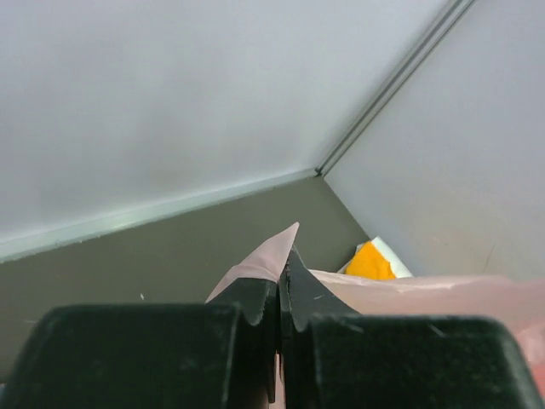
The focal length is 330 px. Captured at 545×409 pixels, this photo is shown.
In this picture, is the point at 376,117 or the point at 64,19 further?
the point at 376,117

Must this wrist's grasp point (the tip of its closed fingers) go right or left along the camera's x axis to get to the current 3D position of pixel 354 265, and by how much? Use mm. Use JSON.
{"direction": "right", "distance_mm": 161}

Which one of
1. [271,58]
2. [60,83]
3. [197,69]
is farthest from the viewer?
[271,58]

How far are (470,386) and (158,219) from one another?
0.602 meters

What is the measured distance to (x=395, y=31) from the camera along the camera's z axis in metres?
0.594

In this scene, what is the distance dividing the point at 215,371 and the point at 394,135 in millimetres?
805

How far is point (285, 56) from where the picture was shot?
48.3 cm

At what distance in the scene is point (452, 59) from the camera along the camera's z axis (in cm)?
65.0

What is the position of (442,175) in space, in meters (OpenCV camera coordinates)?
(0.356, -0.063, 0.711)

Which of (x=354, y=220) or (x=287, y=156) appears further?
(x=354, y=220)

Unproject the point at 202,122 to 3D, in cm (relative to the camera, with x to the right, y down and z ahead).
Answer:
(-11.1, -12.3, 49.6)

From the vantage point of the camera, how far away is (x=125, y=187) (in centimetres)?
51.2

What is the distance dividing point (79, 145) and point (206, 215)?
0.912 ft

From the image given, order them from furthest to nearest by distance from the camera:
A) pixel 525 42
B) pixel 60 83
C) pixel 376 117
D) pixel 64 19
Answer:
pixel 376 117, pixel 525 42, pixel 60 83, pixel 64 19

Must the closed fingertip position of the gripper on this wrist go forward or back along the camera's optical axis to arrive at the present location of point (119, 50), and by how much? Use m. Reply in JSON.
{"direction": "forward", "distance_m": 0.186}

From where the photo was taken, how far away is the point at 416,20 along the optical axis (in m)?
0.604

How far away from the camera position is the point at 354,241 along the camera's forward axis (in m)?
0.794

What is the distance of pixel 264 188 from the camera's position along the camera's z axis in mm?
762

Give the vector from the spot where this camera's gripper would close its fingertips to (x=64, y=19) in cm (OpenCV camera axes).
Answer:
(-18.5, -18.0, 13.6)

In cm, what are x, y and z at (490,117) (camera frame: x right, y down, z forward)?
(40.6, -16.7, 62.8)

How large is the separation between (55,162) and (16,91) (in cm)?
10.7

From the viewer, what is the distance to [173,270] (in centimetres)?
54.3

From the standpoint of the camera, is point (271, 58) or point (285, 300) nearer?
point (285, 300)

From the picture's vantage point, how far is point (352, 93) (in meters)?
0.688

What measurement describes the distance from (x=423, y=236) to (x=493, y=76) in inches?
13.97

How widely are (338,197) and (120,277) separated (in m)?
0.559

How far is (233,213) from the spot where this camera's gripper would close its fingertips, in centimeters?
53.3
